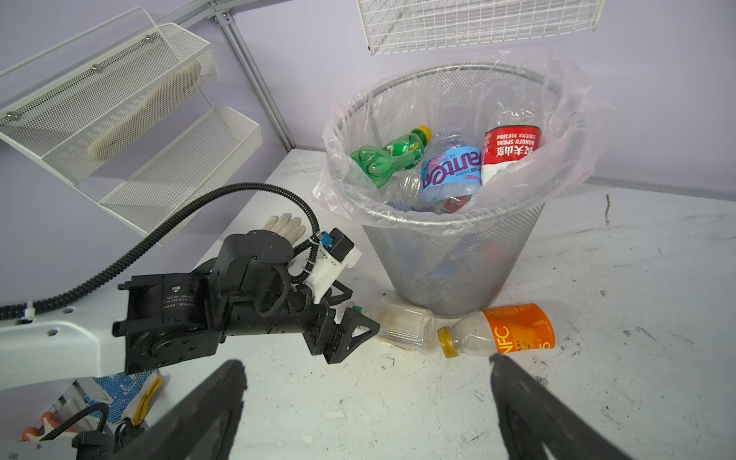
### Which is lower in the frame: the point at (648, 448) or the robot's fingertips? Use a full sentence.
The point at (648, 448) is lower in the frame.

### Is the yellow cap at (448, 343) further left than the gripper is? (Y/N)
N

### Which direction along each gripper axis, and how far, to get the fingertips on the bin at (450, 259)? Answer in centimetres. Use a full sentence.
Go 9.5 centimetres to the right, 6.9 centimetres down and 16.6 centimetres forward.

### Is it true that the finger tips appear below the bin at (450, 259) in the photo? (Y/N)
Y.

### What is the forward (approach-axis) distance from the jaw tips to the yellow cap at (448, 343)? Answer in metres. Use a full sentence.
The gripper's remaining advance to be level with the yellow cap at (448, 343) is 0.198 metres.

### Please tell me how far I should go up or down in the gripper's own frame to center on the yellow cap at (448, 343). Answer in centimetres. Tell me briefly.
The gripper should go 22.7 centimetres down.

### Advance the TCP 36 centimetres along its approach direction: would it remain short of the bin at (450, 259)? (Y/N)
N

